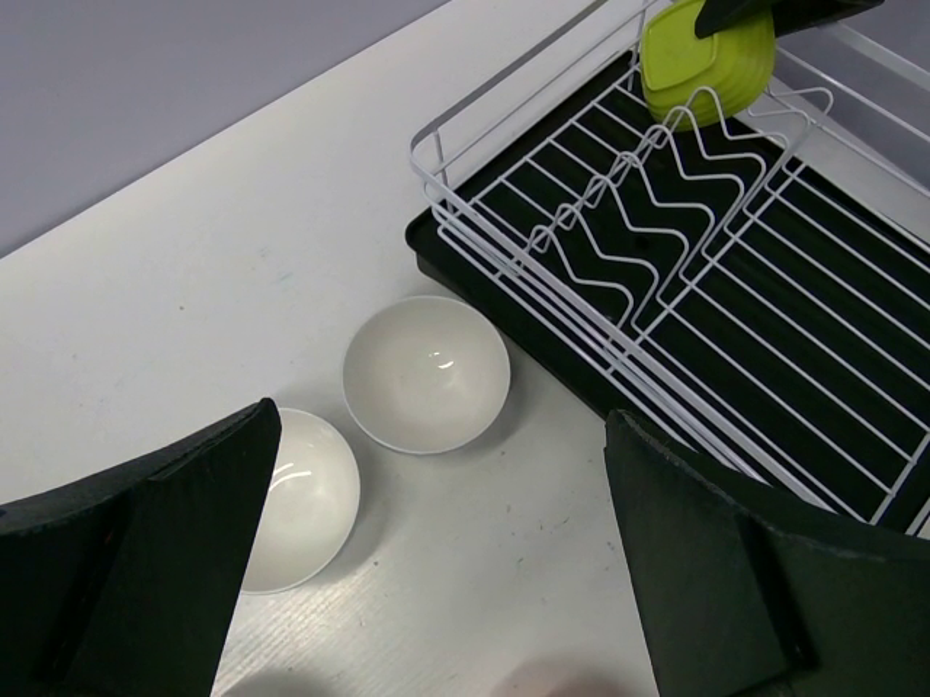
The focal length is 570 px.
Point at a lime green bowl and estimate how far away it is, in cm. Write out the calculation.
Position in the image: (731, 61)
Edge pixels: (643, 68), (773, 57)
Apparent size = sqrt((773 - 643)^2 + (68 - 57)^2) = 130 px
True size: about 9.3 cm
Distance = focal length * true size / apparent size = 570 * 9.3 / 130 = 40.8 cm
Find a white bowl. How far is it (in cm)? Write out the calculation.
Position in the image: (427, 363)
Edge pixels: (343, 375), (509, 375)
Apparent size = 509 - 343 = 166 px
True size: about 11.7 cm
Distance = focal length * true size / apparent size = 570 * 11.7 / 166 = 40.2 cm
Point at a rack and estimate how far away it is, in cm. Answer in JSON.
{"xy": [744, 298], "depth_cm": 42.9}
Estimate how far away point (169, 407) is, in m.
0.453
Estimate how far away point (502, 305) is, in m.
0.431
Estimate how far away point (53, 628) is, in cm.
6.9
